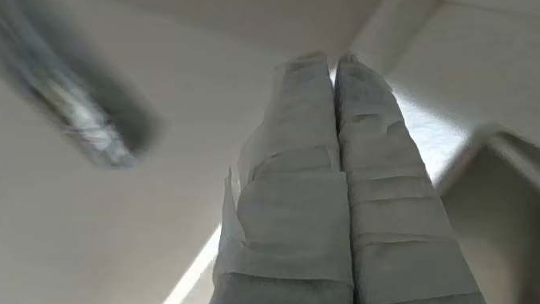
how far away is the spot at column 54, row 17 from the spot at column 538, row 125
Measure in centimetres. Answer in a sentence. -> The real-world distance between the spot at column 538, row 125 and the spot at column 54, row 17 is approximately 39.5 cm.
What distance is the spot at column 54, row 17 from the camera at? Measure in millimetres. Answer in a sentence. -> The spot at column 54, row 17 appears at a camera distance of 443 mm.
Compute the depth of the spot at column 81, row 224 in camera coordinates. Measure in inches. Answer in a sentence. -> The range from the camera to the spot at column 81, row 224 is 20.6 in.
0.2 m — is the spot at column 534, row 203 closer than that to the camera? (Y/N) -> N
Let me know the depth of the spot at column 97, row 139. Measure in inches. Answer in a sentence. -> The camera sees the spot at column 97, row 139 at a depth of 19.4 in.
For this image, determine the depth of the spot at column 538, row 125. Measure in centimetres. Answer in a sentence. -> Measured from the camera, the spot at column 538, row 125 is 34.2 cm away.
